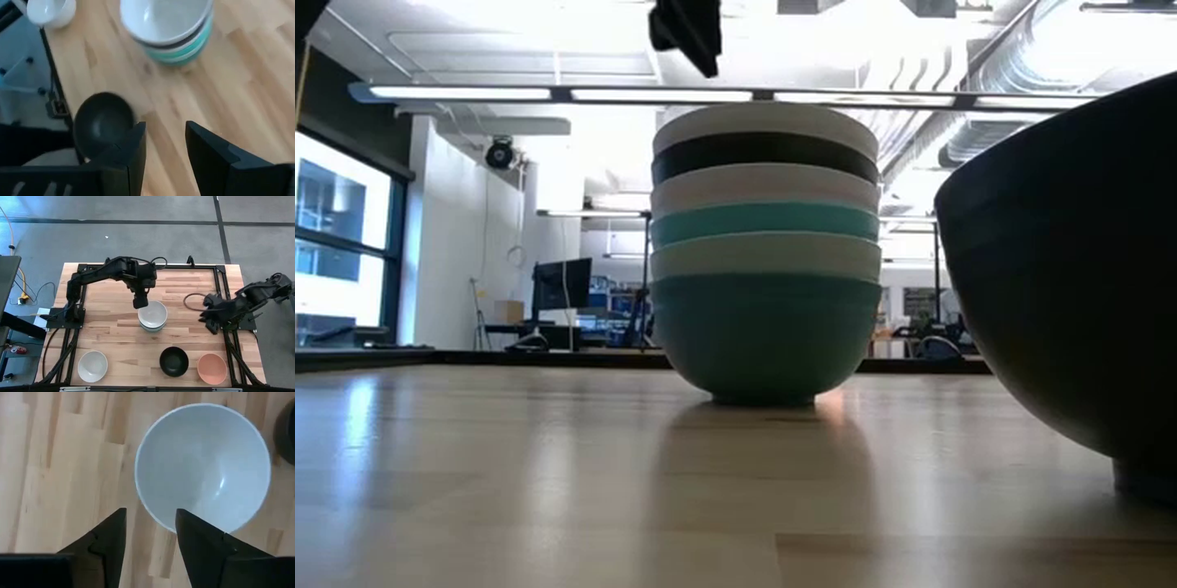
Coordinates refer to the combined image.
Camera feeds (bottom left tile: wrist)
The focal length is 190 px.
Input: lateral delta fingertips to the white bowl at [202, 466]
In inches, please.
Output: 3.3 to the right
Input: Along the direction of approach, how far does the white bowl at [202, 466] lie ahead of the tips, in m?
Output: 0.167
